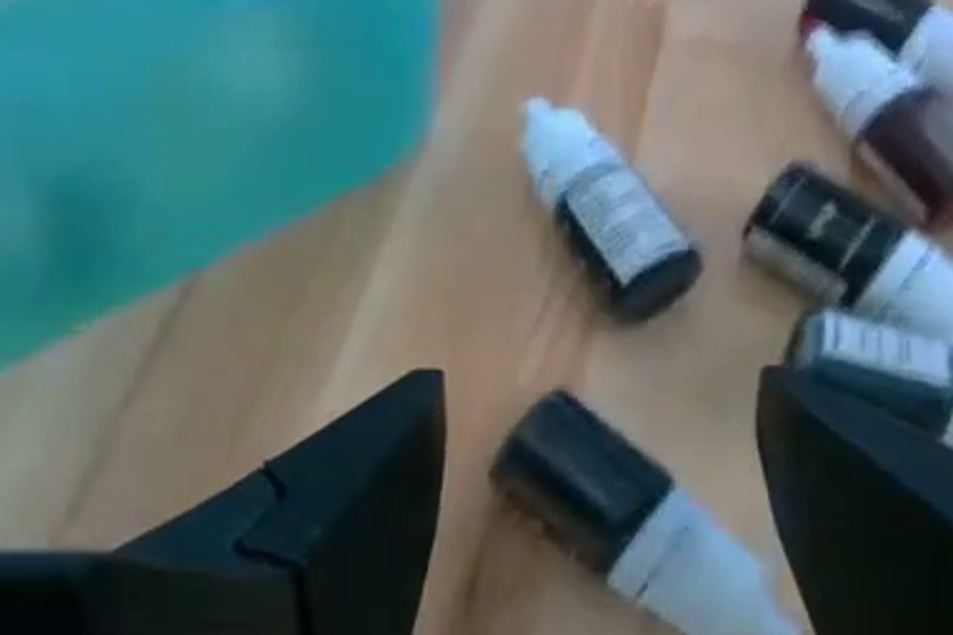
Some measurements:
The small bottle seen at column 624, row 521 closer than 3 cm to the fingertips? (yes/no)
Yes

